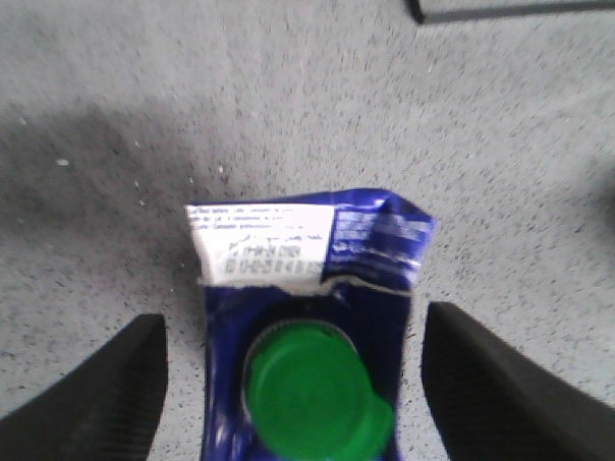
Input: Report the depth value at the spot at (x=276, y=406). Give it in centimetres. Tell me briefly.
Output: Roughly 12.6 cm from the viewpoint.
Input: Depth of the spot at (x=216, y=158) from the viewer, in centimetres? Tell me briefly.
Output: Depth: 34.5 cm.
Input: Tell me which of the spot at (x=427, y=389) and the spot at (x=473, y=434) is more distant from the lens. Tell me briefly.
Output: The more distant is the spot at (x=427, y=389).
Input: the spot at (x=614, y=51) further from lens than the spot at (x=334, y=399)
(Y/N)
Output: Y.
